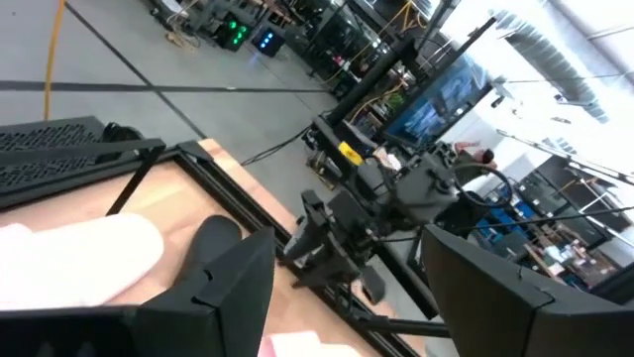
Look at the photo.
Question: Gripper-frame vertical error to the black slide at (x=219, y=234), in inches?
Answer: 7.5 inches down

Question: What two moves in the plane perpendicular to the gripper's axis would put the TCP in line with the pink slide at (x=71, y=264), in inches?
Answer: 8.5 inches left and 3.9 inches down

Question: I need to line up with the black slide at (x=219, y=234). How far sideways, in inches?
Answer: 6.6 inches left

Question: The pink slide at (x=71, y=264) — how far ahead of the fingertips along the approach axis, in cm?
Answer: 12.7 centimeters

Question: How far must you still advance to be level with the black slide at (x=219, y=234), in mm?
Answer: 341 millimeters

